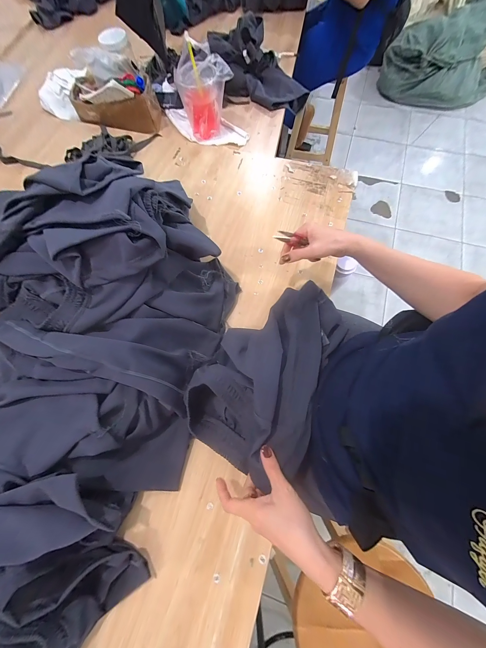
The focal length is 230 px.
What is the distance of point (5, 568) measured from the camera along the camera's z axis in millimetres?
296

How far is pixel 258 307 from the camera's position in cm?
49.8

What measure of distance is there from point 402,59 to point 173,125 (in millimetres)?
1890

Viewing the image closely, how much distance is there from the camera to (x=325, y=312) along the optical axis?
46.9 cm

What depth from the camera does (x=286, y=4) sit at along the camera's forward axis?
926 millimetres

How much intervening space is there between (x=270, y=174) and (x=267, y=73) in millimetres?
478

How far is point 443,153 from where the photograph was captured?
5.213ft

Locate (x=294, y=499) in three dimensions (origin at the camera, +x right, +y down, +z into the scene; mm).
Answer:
(63, 215, 282)

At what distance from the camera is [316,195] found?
1.917 feet

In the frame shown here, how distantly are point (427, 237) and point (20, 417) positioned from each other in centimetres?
189.6

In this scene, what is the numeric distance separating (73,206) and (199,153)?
436mm

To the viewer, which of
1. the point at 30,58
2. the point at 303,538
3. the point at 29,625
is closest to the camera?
the point at 303,538

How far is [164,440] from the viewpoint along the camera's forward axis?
40.5 cm

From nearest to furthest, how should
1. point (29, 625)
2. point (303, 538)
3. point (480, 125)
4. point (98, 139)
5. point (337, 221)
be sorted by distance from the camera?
point (303, 538) < point (29, 625) < point (337, 221) < point (98, 139) < point (480, 125)

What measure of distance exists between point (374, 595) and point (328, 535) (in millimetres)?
355

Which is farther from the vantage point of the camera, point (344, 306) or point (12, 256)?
point (344, 306)

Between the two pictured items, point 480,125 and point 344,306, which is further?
point 480,125

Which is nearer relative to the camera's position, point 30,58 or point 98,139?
point 98,139

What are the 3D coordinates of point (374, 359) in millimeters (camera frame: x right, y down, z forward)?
(192, 53, 338)

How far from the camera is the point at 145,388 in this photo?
1.191 ft

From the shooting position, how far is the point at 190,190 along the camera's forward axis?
60.2cm

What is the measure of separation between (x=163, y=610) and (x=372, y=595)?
1.038 feet

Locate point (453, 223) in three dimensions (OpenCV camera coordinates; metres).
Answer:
(1.274, -0.607, 1.405)
